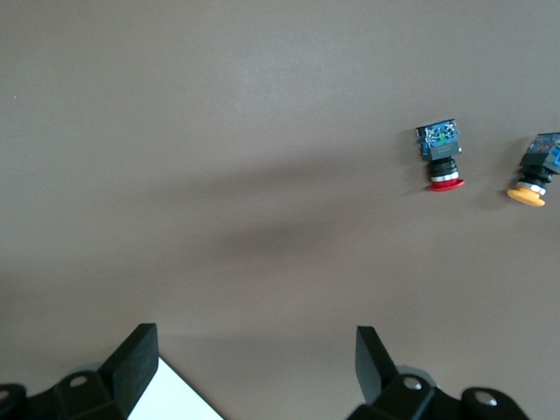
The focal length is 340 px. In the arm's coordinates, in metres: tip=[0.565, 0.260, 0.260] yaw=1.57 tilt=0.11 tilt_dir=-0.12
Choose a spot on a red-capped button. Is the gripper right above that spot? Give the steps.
Red-capped button: at (443, 158)
Spot straight below the gripper: (273, 213)
Error right in the picture ≈ 0.194 m
Error up in the picture ≈ 0.066 m
Picture right, in the arm's axes = (cos(yaw), sin(yaw)) = (cos(1.57), sin(1.57)) = (0.001, 1.000)
Picture up, in the arm's axes = (-sin(yaw), cos(yaw)) = (-1.000, 0.001)
Move = error right · picture right + error up · picture up = 0.194 · (0.001, 1.000) + 0.066 · (-1.000, 0.001) = (-0.066, 0.194) m
Target = tip + move = (0.565, 0.260) + (-0.066, 0.194) = (0.499, 0.454) m
Distance to move = √((-0.066)² + 0.194²) = 0.205 m
Lined up (within 0.02 m)? 0.205 ≥ 0.02, so no
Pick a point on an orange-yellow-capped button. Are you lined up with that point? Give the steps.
Orange-yellow-capped button: at (535, 175)
Spot straight below the gripper: (273, 213)
Error right in the picture ≈ 0.301 m
Error up in the picture ≈ 0.046 m
Picture right, in the arm's axes = (cos(yaw), sin(yaw)) = (cos(1.57), sin(1.57)) = (0.001, 1.000)
Picture up, in the arm's axes = (-sin(yaw), cos(yaw)) = (-1.000, 0.001)
Move = error right · picture right + error up · picture up = 0.301 · (0.001, 1.000) + 0.046 · (-1.000, 0.001) = (-0.046, 0.301) m
Target = tip + move = (0.565, 0.260) + (-0.046, 0.301) = (0.519, 0.561) m
Distance to move = √((-0.046)² + 0.301²) = 0.304 m
Lined up (within 0.02 m)? 0.304 ≥ 0.02, so no
